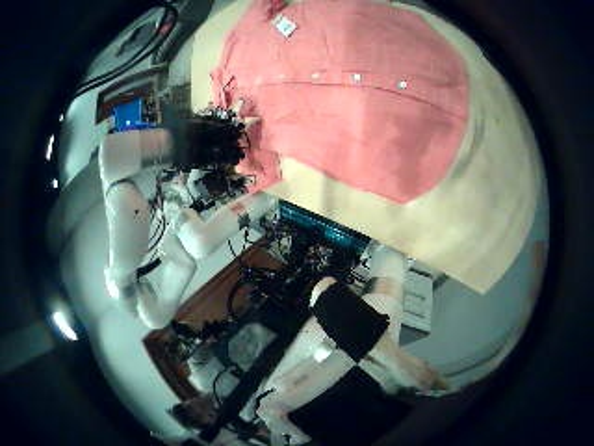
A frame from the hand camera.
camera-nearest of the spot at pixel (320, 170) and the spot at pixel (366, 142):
spot at pixel (366, 142)
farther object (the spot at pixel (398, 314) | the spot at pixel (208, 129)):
spot at pixel (208, 129)
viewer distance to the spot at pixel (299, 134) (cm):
26.5
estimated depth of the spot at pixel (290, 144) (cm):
28.8
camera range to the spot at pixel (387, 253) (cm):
29.0
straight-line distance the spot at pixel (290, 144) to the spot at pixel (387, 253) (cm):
34.0
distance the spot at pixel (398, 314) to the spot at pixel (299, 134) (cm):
38.8
